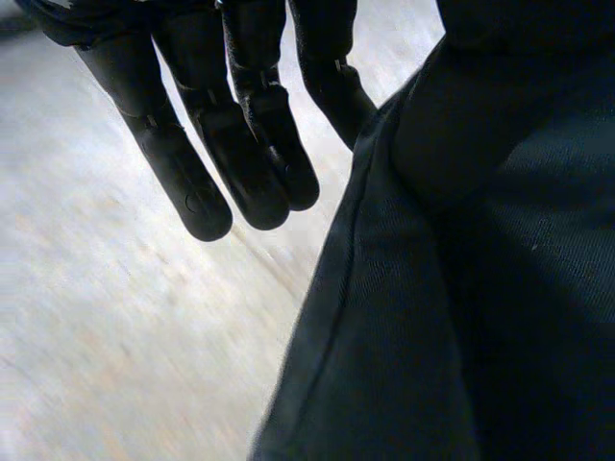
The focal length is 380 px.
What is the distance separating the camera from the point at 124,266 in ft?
2.186

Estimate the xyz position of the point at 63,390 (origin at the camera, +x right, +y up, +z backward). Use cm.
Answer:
(-36.4, -23.4, -55.7)

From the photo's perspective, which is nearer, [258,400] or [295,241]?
[258,400]

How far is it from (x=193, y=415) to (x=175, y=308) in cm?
17.1

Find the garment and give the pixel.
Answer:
[461, 289]

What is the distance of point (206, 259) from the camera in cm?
67.1

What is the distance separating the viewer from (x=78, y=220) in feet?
2.357

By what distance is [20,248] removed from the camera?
2.251ft

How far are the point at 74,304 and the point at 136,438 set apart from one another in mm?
250

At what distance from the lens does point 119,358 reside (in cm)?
58.1

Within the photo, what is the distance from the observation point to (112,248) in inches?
26.97

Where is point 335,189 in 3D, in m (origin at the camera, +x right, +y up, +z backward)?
(0.055, 0.088, -0.755)

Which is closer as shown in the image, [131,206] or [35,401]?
[35,401]

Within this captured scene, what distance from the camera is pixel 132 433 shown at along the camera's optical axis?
0.526 meters

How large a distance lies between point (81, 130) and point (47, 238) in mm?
284

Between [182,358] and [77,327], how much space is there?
0.611 ft

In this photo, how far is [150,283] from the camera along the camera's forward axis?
2.125ft
